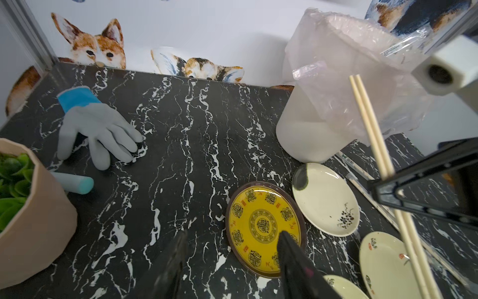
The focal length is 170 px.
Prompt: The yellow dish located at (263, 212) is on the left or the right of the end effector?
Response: Hmm, right.

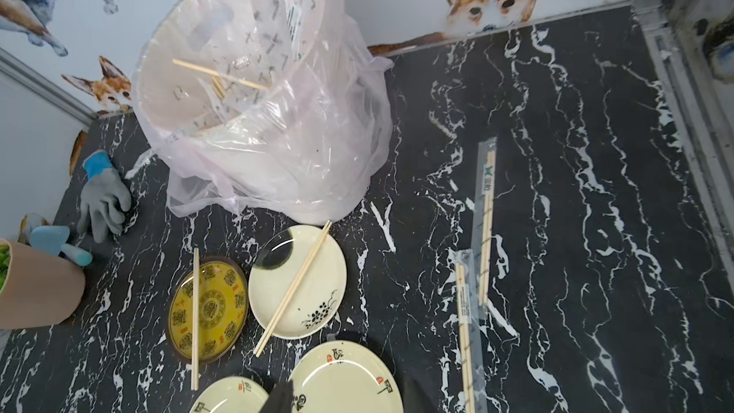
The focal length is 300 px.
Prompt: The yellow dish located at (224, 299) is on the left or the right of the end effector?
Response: Hmm, left.

